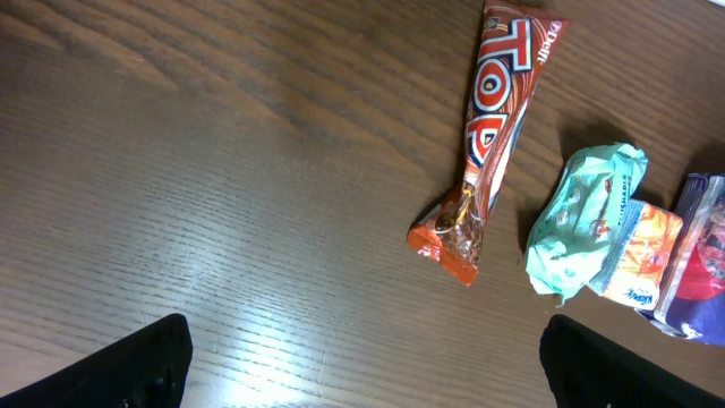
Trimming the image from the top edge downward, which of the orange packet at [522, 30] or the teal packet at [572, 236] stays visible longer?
the teal packet
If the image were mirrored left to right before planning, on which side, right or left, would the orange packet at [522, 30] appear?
left
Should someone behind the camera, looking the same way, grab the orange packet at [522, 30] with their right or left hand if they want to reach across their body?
left
